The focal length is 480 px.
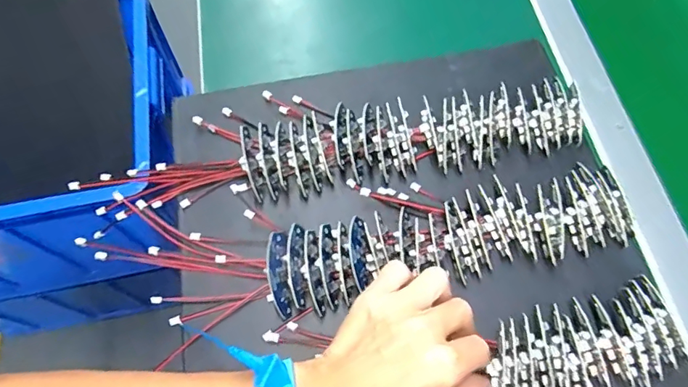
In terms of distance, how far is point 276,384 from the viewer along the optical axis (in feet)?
0.907

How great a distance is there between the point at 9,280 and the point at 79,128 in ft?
1.135

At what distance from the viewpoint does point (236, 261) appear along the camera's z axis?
38.4cm

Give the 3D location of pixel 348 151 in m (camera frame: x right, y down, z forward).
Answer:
(0.004, -0.035, 0.406)

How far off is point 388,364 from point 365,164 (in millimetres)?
185

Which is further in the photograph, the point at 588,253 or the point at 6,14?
the point at 6,14

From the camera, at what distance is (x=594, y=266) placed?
0.379m

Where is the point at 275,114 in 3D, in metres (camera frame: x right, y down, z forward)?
(-0.065, -0.075, 0.457)

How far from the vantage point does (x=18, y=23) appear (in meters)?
0.823

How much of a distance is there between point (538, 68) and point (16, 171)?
103.3cm

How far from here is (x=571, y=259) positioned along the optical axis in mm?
381

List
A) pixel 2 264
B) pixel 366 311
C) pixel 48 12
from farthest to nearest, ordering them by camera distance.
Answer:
1. pixel 48 12
2. pixel 2 264
3. pixel 366 311

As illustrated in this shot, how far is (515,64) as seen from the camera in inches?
18.17

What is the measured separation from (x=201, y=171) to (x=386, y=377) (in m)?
0.241

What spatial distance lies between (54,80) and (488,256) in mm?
900

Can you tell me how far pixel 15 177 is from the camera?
1.014 m

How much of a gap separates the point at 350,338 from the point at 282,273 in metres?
0.088

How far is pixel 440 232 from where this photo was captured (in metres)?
0.377

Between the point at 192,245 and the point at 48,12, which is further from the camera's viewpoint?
the point at 48,12

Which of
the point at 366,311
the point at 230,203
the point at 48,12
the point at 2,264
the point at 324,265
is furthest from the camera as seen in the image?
the point at 48,12

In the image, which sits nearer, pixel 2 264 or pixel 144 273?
pixel 2 264

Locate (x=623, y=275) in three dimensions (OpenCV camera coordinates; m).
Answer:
(0.218, 0.064, 0.376)

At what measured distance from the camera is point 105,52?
914 millimetres
